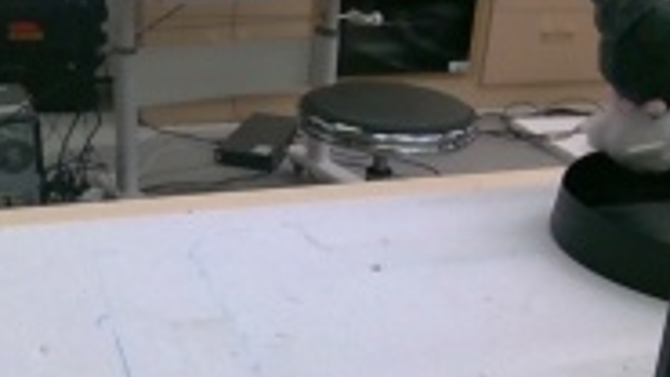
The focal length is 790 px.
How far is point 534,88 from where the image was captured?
3.16m

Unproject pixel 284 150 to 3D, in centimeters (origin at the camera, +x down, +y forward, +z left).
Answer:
(-11.4, 239.8, 16.0)

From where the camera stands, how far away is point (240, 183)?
2.27 meters

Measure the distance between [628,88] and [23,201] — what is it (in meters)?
1.45

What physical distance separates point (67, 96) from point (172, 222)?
2.45 metres

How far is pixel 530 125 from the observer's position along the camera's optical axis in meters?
2.88

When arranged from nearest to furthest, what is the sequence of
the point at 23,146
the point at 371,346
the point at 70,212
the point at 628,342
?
the point at 371,346, the point at 628,342, the point at 70,212, the point at 23,146

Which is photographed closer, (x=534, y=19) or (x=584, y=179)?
(x=584, y=179)

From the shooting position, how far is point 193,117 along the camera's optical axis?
272.9 cm

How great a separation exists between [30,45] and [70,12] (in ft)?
0.61

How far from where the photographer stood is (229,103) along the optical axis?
107.32 inches

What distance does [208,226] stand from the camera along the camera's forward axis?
1.492 feet

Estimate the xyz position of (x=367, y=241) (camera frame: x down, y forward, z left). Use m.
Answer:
(0.030, 0.456, -0.017)

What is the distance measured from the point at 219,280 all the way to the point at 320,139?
977 mm

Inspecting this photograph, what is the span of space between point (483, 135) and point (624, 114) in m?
2.36

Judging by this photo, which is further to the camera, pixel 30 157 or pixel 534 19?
pixel 534 19

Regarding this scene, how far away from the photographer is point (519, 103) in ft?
10.35

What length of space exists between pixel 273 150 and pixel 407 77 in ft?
2.77

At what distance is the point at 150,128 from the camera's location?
2.65 m

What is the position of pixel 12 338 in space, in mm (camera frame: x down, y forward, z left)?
(66, 328, 142)

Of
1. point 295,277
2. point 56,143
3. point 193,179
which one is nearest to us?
point 295,277

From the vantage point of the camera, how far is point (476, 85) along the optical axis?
3.07 meters

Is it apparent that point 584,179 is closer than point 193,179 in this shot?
Yes
